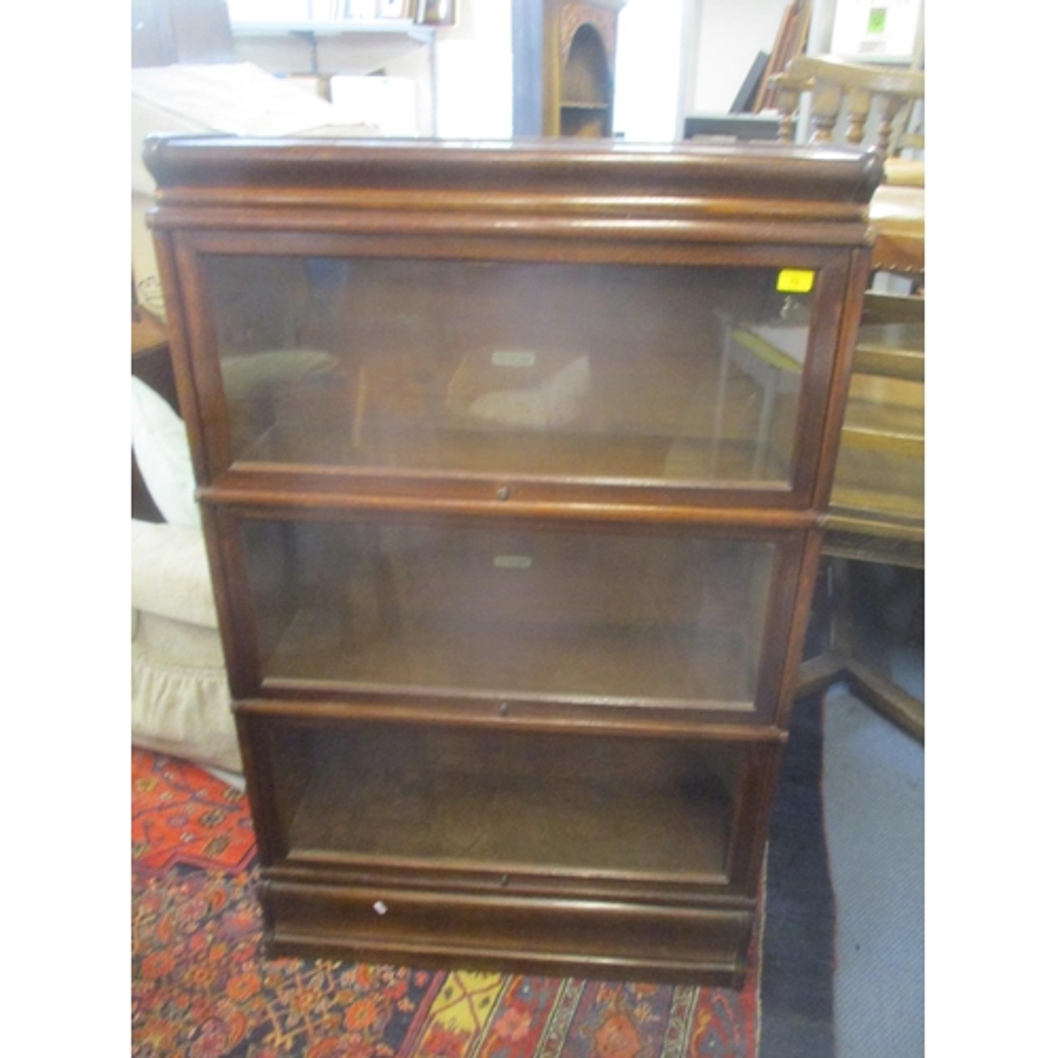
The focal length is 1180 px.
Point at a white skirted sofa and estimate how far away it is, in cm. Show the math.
Position in the image: (174, 604)
Endpoints: (144, 384), (195, 760)
Size in the image = √((195 - 144)² + (760 - 384)²) = 379 px
Physical size ≈ 64.3 cm
Distance = focal length · physical size / size in the image = 1180 · 64.3 / 379 = 200.2 cm
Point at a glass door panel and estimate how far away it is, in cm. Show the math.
Position in the image: (515, 365)
Endpoints: (219, 352), (798, 377)
Size in the image = √((798 - 219)² + (377 - 352)²) = 580 px
Physical size ≈ 74.5 cm
Distance = focal length · physical size / size in the image = 1180 · 74.5 / 580 = 151.6 cm
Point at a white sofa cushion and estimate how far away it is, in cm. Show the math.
Position in the image: (163, 455)
Endpoints: (138, 379), (185, 523)
Size in the image = √((185 - 138)² + (523 - 379)²) = 151 px
Physical size ≈ 24.3 cm
Distance = focal length · physical size / size in the image = 1180 · 24.3 / 151 = 189.9 cm
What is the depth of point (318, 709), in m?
1.628
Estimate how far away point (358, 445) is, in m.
1.549
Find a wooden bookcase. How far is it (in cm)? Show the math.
Position in the image: (515, 525)
Endpoints: (502, 144), (527, 970)
Size in the image = √((527 - 502)² + (970 - 144)²) = 826 px
Physical size ≈ 108.2 cm
Distance = focal length · physical size / size in the image = 1180 · 108.2 / 826 = 154.6 cm
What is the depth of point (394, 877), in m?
1.760
